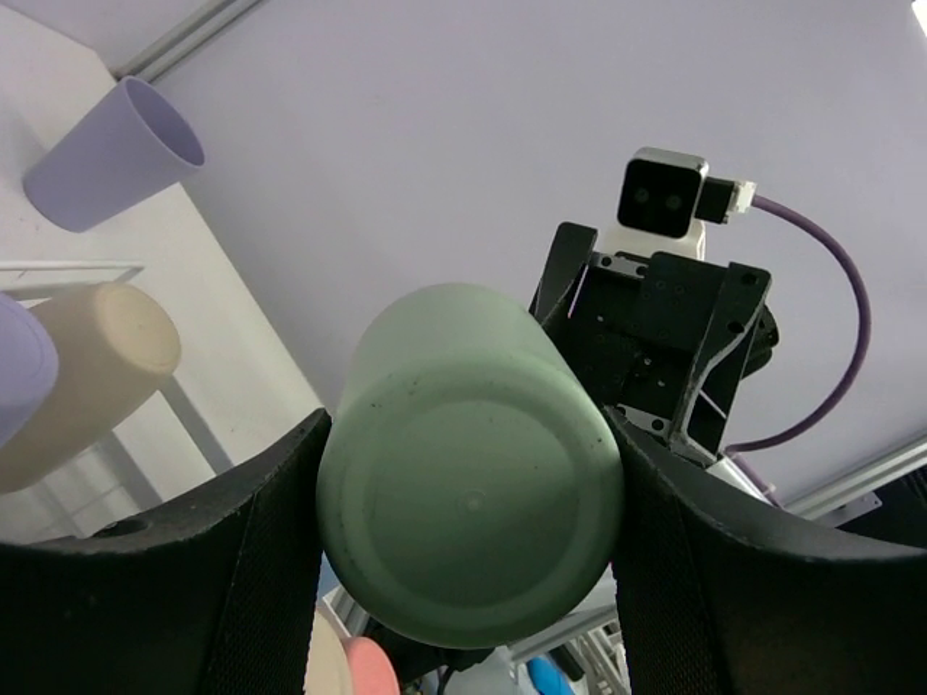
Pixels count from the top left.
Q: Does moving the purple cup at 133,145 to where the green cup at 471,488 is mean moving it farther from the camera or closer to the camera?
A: closer
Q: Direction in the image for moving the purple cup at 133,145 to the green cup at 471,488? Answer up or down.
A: down
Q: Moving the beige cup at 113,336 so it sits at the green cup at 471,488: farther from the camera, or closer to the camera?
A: closer
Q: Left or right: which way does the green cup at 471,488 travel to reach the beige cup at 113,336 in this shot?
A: left
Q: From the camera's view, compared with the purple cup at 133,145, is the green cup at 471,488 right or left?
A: right
